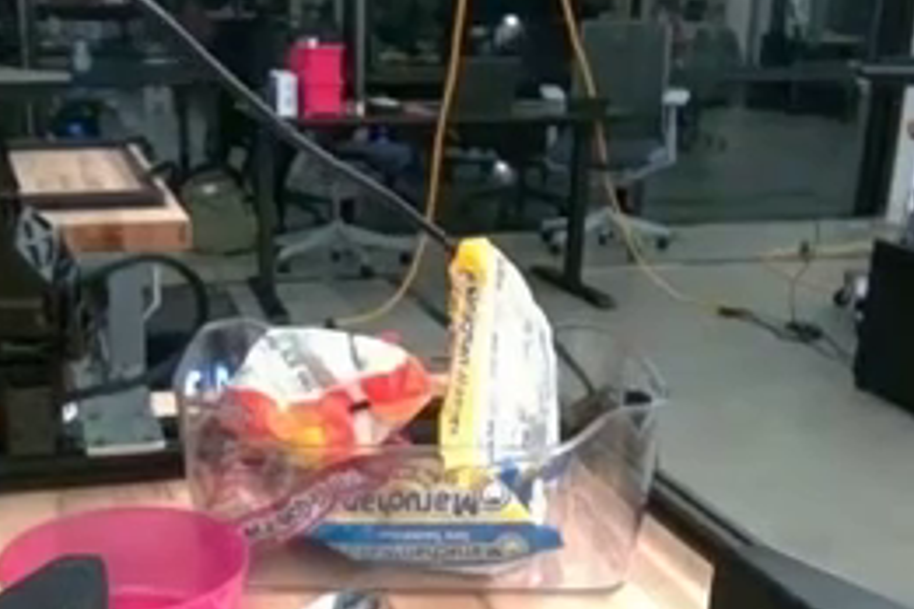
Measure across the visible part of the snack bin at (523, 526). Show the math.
Actual size ≈ 25.0 cm
Edges: (185, 453), (651, 463)
Size in pixels = √((651 − 185)² + (463 − 453)²) = 466 px
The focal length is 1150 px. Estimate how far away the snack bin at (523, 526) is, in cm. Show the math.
Distance from the camera = focal length × actual size / size in pixels = 1150 × 25.0 / 466 = 61.7 cm
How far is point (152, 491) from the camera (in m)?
0.72
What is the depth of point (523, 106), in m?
4.02
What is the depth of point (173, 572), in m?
0.59
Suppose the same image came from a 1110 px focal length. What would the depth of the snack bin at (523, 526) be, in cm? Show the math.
Distance from the camera = focal length × actual size / size in pixels = 1110 × 25.0 / 466 = 59.5 cm
